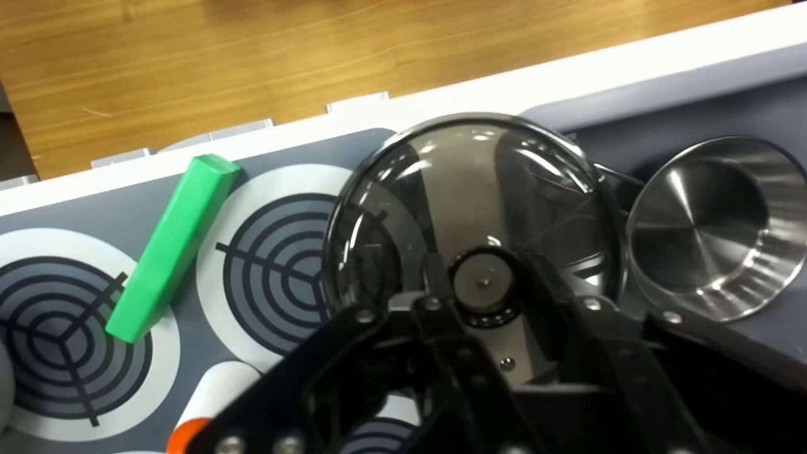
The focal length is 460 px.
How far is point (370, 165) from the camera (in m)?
0.176
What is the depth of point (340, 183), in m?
0.222
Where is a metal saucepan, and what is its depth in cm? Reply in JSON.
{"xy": [719, 213], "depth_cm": 30.7}
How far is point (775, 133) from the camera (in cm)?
29.5
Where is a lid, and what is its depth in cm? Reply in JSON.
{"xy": [477, 190], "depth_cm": 17.6}
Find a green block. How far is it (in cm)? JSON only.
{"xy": [211, 174], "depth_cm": 19.5}
